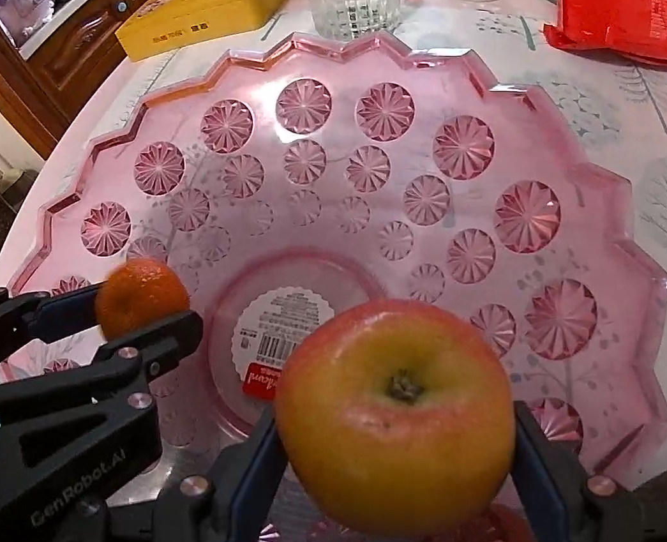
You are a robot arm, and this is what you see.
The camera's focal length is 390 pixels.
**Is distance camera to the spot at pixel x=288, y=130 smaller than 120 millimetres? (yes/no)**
no

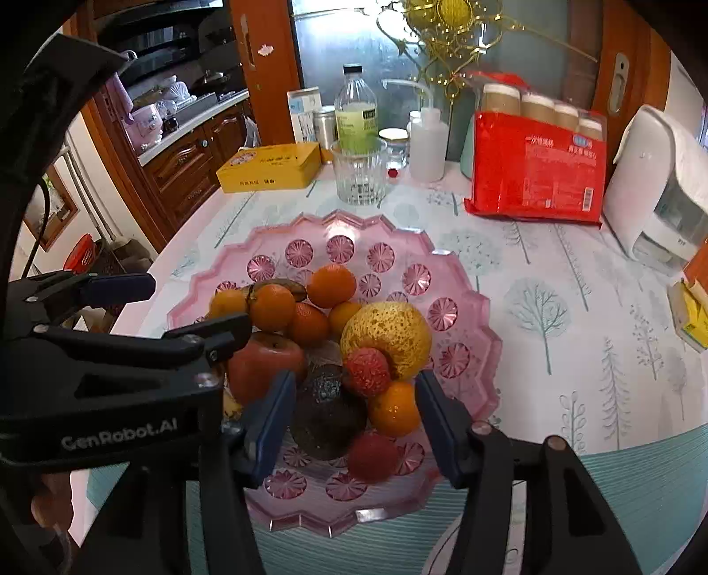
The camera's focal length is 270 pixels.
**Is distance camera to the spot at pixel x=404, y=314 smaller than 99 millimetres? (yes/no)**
no

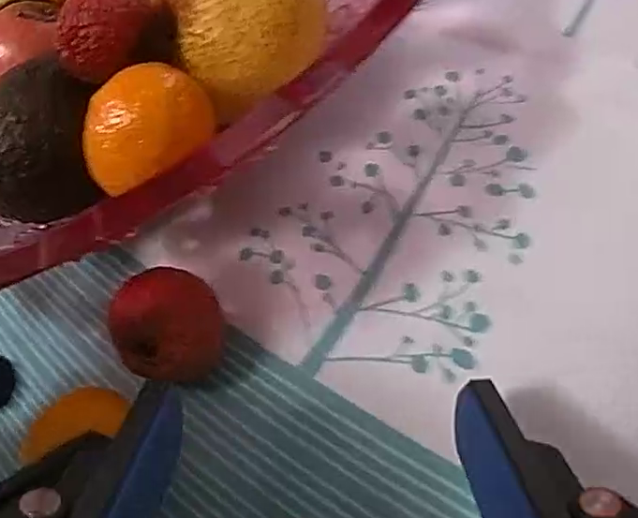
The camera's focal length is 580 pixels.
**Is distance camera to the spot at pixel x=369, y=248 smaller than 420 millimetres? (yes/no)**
yes

